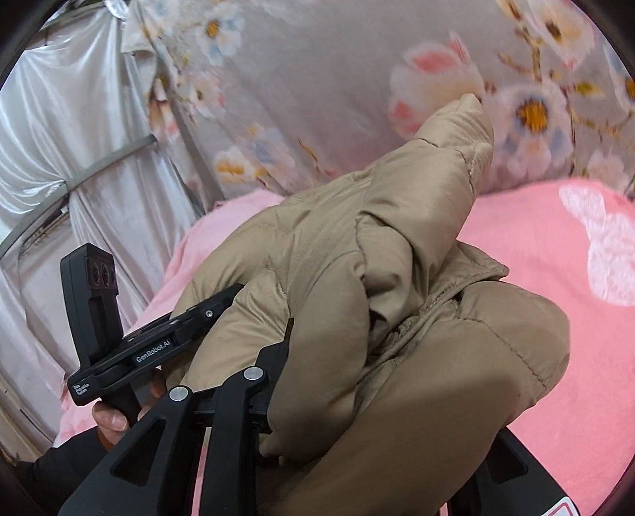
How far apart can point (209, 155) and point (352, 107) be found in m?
0.474

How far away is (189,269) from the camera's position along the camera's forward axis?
1.921ft

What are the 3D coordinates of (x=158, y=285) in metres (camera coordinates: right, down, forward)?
(-0.497, 0.059, 0.642)

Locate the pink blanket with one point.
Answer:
[556, 278]

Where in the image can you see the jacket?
(397, 318)

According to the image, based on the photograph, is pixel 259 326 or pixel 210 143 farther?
pixel 210 143

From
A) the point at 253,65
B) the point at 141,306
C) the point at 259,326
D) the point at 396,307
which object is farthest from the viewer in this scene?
the point at 141,306

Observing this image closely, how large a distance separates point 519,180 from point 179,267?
2.897ft

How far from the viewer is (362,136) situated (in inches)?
16.39

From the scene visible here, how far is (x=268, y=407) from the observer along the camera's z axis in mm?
65

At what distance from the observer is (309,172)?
1.900ft

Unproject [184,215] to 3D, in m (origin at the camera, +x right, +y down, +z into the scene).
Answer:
(-0.437, -0.165, 0.702)

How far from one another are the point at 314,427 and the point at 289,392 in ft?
0.046

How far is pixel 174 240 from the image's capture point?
0.687 meters

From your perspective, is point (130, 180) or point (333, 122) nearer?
point (333, 122)

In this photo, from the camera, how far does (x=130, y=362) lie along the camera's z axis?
0.375 ft

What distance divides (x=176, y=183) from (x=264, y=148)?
32.4 cm

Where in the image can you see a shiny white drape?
(79, 119)

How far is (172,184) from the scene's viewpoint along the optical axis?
64.4cm

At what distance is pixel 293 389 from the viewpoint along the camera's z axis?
6.5 centimetres
